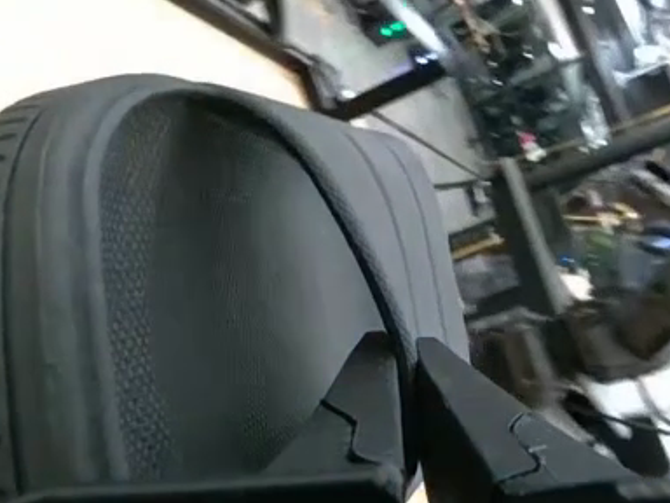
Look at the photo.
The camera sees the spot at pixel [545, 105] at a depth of 4.6 m.
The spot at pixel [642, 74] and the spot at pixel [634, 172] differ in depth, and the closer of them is the spot at pixel [634, 172].
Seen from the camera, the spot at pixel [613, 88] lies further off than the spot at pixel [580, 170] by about 3.2 m.
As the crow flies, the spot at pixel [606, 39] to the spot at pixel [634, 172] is 4.5 m.
